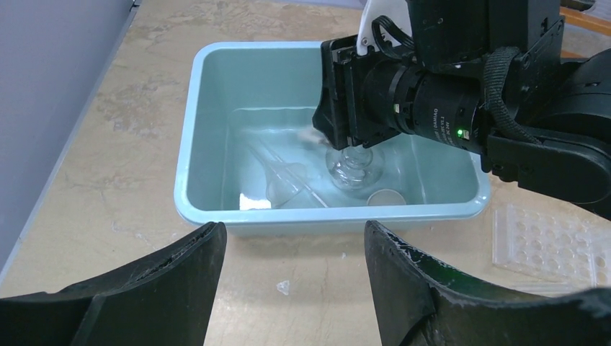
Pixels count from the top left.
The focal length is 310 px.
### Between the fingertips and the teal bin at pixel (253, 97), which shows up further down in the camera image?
the fingertips

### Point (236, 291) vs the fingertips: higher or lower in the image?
lower

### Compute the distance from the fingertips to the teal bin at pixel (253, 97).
0.304 m

